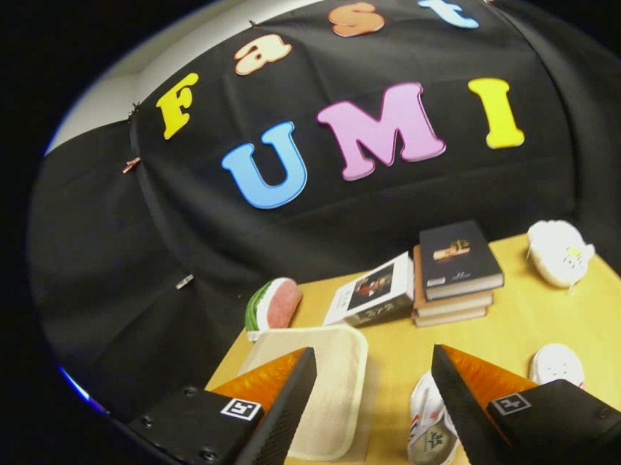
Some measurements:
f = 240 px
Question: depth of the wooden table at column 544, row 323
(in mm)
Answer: 261mm

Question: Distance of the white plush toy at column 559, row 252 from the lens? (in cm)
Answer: 30.6cm

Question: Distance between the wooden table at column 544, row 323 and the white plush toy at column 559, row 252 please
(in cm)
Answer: 19.6cm

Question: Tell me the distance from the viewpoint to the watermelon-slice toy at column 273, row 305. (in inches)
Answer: 26.9in

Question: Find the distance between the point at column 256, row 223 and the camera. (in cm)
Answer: 98.7cm

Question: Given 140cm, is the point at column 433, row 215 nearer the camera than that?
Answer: yes

